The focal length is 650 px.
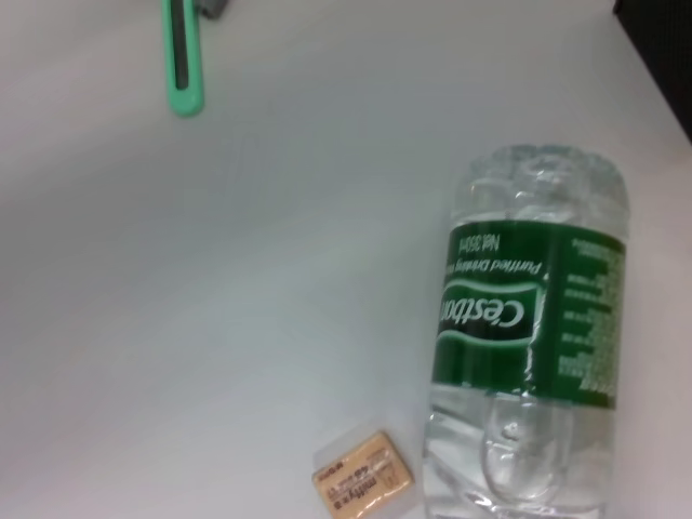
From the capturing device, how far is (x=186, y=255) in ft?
0.922

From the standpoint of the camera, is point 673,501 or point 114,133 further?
point 114,133

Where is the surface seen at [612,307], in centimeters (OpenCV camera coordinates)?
(8.2, 1.5, 20.8)

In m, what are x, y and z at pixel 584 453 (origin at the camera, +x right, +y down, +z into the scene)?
(0.069, 0.058, 0.198)

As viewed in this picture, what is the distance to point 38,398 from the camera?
275mm

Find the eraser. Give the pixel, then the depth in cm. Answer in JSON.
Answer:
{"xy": [362, 486], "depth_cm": 24.4}

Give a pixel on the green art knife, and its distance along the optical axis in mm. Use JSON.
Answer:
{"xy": [183, 65], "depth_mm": 297}

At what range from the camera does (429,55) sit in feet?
0.943

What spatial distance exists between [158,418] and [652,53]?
0.247 m

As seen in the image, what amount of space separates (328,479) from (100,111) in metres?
0.193

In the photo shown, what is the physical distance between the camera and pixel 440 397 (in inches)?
8.23

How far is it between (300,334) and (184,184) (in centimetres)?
8.6

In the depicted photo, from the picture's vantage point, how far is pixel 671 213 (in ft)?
0.845

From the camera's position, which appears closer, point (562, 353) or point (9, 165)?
point (562, 353)

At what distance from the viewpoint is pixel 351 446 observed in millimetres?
254

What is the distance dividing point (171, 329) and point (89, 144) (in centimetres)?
9.6

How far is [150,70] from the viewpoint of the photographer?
0.305 meters

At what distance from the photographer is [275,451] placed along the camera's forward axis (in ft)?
0.843

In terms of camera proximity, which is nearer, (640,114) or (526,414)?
(526,414)
